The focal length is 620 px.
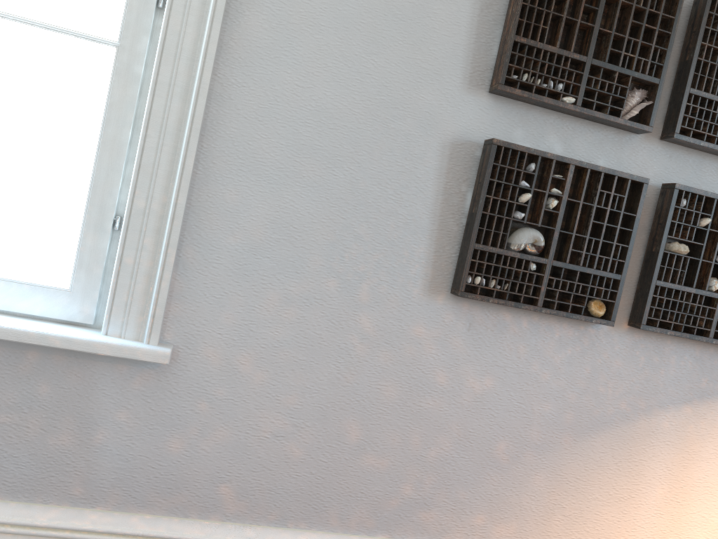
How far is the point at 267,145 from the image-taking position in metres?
1.53

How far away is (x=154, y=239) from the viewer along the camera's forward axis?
1470 millimetres

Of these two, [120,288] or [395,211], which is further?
[395,211]

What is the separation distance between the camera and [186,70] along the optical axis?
1465 mm

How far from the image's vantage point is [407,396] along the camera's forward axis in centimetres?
165

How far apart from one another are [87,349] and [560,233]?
124cm

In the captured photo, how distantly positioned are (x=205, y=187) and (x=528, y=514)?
1254mm

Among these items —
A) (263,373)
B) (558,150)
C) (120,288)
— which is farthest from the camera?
(558,150)

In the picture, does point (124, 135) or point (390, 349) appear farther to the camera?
point (390, 349)

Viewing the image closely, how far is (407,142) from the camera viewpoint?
1.61 metres

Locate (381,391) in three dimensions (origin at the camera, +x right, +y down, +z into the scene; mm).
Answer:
(60, 332, 1635)

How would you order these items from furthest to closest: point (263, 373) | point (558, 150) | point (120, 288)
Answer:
point (558, 150), point (263, 373), point (120, 288)

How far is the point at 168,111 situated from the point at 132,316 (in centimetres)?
49

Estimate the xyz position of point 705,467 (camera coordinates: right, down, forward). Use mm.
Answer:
(1043, 608, 1871)

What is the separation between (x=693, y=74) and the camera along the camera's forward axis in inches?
67.3

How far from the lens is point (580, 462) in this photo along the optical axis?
5.83 feet

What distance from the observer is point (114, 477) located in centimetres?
150

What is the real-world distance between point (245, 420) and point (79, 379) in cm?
41

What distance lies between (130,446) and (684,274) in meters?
1.54

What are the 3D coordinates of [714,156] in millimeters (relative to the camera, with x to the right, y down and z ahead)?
(1037, -319, 1816)

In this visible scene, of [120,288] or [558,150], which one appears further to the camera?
[558,150]

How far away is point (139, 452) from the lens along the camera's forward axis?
1.51 m

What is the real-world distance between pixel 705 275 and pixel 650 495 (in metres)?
0.67
